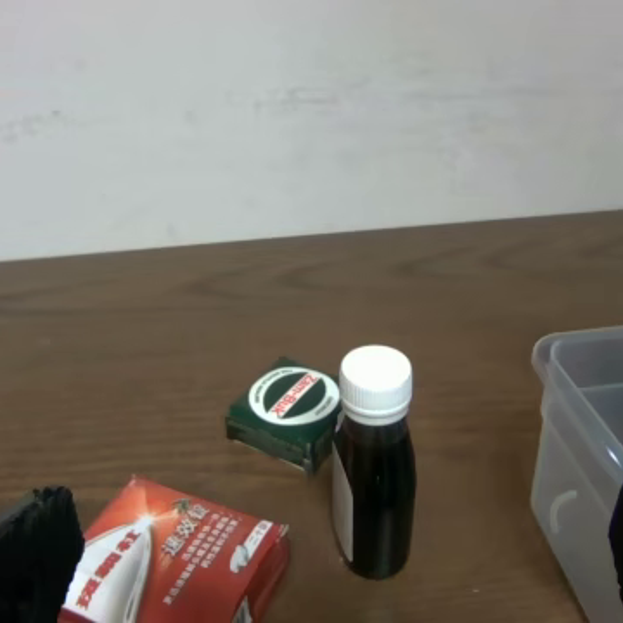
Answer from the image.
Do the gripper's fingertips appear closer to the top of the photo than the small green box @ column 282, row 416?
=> No.
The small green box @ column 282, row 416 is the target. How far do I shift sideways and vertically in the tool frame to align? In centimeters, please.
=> Aligning the claw with the small green box @ column 282, row 416 in the end effector's frame takes 2.9cm left and 13.0cm down.
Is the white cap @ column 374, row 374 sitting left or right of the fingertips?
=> Hmm, right.
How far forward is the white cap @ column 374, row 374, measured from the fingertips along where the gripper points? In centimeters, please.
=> Close to 12.1cm.
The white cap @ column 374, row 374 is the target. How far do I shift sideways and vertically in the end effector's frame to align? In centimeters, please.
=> Aligning the claw with the white cap @ column 374, row 374 in the gripper's own frame takes 1.8cm right and 4.9cm down.
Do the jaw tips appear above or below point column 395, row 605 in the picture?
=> The jaw tips appear above point column 395, row 605 in the picture.
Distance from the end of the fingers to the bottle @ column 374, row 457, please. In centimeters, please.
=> Approximately 14.4cm.
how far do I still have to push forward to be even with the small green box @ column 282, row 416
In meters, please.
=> Looks like 0.203m.
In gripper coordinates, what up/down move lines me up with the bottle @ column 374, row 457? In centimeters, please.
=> For the arm to point straight at the bottle @ column 374, row 457, its up/down shift in the tool frame is 8.6cm down.
